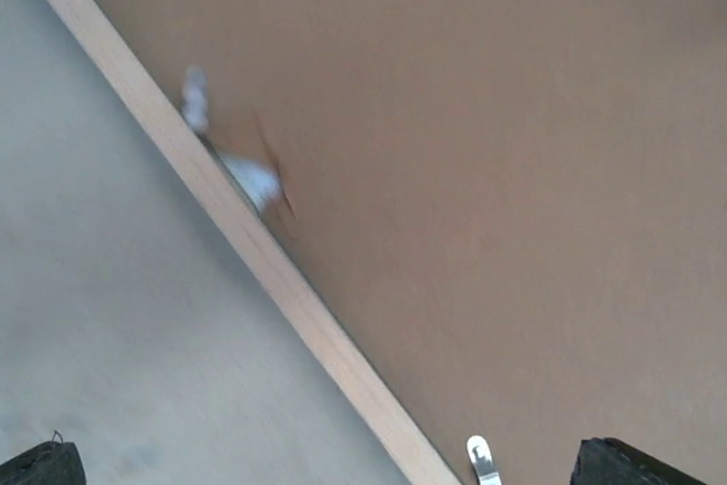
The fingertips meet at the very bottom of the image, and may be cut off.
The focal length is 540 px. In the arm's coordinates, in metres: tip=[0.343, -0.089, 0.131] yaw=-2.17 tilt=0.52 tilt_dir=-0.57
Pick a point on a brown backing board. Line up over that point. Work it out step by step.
Brown backing board: at (511, 133)
Going straight down, the gripper lands at: (332, 389)
Gap right in the image ≈ 0.075 m
Gap up in the image ≈ 0.102 m
Image right, in the arm's axes = (cos(yaw), sin(yaw)) = (cos(-2.17), sin(-2.17)) = (-0.564, -0.826)
Image up, in the arm's axes = (-sin(yaw), cos(yaw)) = (0.826, -0.564)
Move = gap right × image right + gap up × image up = 0.075 × (-0.564, -0.826) + 0.102 × (0.826, -0.564) = (0.042, -0.119) m
Goal = tip + move = (0.343, -0.089) + (0.042, -0.119) = (0.385, -0.208) m
Length of the move = √(0.042² + (-0.119)²) = 0.126 m
Lined up already (within 0.02 m)? 0.126 ≥ 0.02, so no
